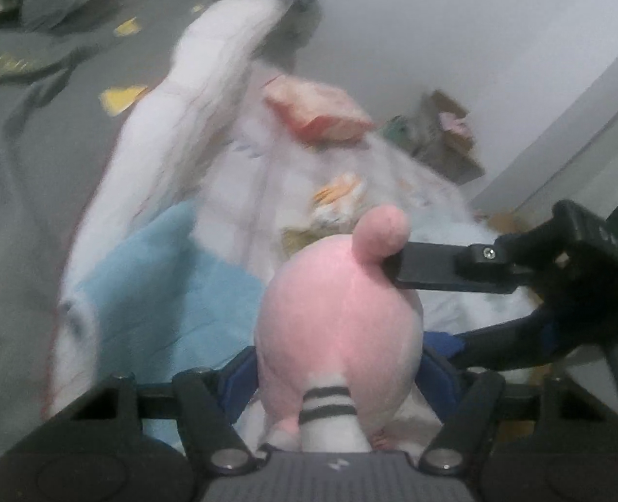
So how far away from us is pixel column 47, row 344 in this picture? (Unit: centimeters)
12.6 centimeters

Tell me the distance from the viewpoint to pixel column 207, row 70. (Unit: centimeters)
36.7 centimeters

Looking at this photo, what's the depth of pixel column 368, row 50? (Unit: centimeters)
178.0 centimeters

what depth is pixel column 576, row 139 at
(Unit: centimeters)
145.3 centimeters

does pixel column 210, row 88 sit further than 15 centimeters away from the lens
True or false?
true

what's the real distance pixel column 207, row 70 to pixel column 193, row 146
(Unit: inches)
5.1 inches

